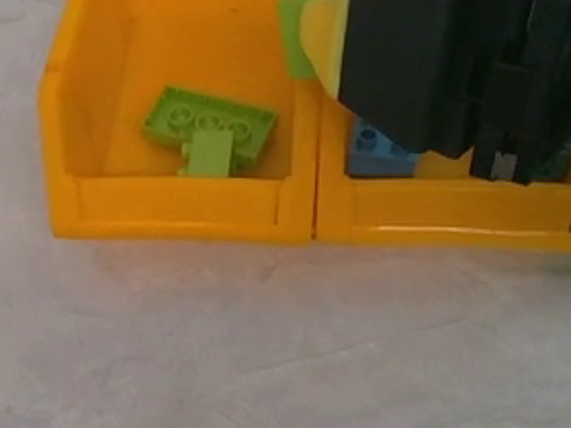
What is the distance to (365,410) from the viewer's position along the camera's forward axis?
34.4cm

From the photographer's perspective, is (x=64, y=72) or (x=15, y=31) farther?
(x=15, y=31)

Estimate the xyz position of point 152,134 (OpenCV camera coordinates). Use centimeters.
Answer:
(-6.9, -4.1, 41.8)

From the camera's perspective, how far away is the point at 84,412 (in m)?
0.341

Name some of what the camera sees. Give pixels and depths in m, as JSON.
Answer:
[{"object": "green lego", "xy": [211, 123], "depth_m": 0.416}]

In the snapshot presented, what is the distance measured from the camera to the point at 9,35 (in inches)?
19.13

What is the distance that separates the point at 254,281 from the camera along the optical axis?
38.2cm

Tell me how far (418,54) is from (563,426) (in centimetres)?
16.8

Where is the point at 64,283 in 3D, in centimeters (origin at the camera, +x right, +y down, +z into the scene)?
(-10.7, 3.3, 38.1)

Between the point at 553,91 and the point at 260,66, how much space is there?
22.5cm

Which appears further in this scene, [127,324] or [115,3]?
[115,3]

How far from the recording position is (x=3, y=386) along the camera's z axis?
1.142ft

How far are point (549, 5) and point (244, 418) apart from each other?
0.194 metres

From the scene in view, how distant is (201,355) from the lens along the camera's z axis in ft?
1.178

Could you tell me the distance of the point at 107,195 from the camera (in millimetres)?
360

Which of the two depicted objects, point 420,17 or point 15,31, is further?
point 15,31

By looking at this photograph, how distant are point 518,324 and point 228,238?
13.2 centimetres

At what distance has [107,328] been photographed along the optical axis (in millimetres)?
367
